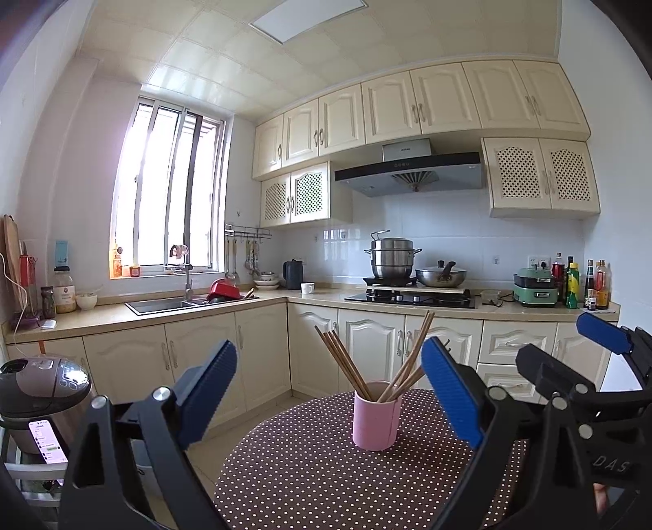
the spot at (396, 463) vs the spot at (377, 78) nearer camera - The spot at (396, 463).
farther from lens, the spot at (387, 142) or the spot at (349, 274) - The spot at (349, 274).
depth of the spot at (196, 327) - 1.09 metres.
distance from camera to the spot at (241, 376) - 1.32 metres.
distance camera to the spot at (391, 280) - 1.48 metres.
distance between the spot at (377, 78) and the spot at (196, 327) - 1.91 metres.
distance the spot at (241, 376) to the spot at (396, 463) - 1.22 metres.
